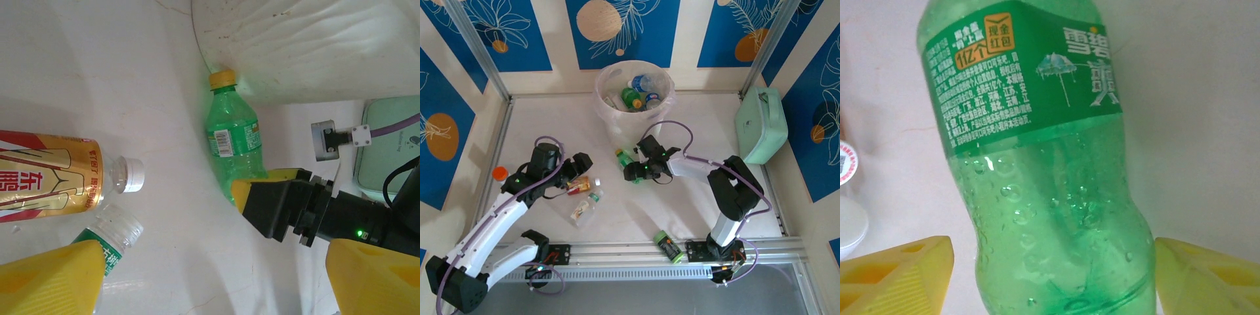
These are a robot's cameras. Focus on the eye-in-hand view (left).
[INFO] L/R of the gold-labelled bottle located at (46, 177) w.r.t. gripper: Left.
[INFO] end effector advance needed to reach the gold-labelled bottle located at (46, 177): 7.1cm.
